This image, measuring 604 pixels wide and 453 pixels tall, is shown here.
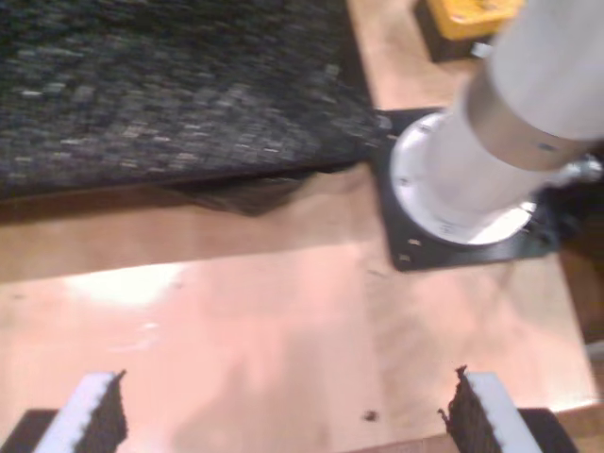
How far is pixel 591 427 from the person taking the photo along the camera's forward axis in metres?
1.204

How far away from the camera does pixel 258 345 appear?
1.414 feet

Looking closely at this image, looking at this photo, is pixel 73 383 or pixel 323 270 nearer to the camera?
pixel 73 383

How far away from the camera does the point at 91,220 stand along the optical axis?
1.463 ft

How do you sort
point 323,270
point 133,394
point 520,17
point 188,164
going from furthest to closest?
point 323,270 → point 133,394 → point 188,164 → point 520,17

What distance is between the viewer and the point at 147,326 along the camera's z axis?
16.75 inches

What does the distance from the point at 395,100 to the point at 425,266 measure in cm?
15.7

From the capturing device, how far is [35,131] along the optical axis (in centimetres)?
36.9

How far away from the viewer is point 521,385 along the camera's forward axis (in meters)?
0.449

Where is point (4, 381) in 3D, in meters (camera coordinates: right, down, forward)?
(-0.206, 0.104, 0.401)

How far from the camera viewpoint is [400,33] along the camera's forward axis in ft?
1.783

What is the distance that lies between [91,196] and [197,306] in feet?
0.397

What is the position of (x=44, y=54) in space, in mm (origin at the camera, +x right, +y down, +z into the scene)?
(-173, -118, 389)

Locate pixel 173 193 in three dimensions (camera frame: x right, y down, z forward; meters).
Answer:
(-0.104, -0.030, 0.461)

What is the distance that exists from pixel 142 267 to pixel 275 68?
0.178 metres

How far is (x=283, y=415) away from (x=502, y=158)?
0.767ft

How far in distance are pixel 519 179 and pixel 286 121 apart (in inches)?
6.30

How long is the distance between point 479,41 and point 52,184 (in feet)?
1.253

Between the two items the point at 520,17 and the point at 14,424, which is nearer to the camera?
the point at 520,17

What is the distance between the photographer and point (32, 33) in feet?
1.290

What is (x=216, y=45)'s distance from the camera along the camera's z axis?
15.76 inches

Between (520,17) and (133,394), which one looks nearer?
(520,17)

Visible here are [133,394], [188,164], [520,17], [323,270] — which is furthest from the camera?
[323,270]
